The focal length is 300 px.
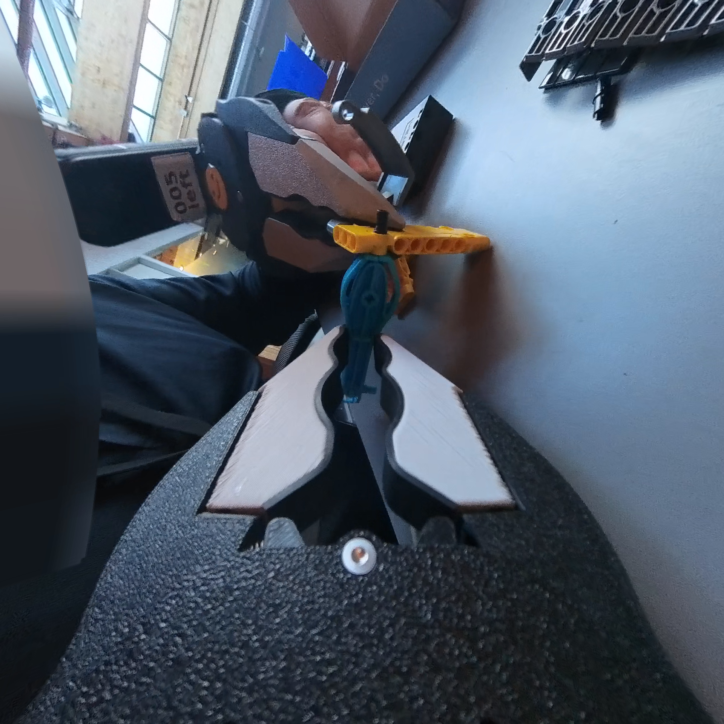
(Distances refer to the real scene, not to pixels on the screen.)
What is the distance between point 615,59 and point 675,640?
0.183m

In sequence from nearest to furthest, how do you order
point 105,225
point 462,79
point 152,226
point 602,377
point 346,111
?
1. point 602,377
2. point 346,111
3. point 105,225
4. point 152,226
5. point 462,79

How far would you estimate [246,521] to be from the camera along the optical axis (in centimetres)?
6.0

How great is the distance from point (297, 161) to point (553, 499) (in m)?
0.163

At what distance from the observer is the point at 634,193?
96 millimetres

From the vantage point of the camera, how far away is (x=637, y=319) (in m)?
0.085

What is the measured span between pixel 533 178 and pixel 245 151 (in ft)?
0.490

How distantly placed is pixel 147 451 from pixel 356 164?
26.3cm

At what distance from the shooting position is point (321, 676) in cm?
3.9

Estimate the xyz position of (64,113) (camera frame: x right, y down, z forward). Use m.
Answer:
(-3.834, -3.207, 3.917)

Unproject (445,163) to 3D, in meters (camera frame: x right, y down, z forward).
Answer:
(0.060, -0.142, 0.218)

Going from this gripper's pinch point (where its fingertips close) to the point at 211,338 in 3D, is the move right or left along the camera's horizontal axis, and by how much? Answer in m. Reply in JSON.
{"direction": "left", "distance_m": 0.170}

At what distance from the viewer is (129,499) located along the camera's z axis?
0.217 meters

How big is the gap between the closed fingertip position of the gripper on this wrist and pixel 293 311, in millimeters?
300

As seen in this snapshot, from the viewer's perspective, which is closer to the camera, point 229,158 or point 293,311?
point 229,158

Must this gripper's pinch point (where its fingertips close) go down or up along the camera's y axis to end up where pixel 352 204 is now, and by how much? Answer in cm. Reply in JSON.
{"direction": "up", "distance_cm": 5.6}

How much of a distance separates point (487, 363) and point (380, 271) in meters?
0.059

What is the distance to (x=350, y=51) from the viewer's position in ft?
1.777

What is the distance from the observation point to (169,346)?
310 millimetres

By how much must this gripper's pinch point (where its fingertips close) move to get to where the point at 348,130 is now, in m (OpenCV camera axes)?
(-0.007, -0.116, 0.018)

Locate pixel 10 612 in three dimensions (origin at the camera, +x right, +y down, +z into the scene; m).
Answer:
(-0.183, 0.131, 0.159)

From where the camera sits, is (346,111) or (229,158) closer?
(346,111)

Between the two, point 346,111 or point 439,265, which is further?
point 439,265

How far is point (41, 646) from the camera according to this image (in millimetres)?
158

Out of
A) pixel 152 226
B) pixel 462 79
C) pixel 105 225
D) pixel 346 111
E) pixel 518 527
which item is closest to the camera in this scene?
pixel 518 527

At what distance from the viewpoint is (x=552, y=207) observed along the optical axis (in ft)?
0.403
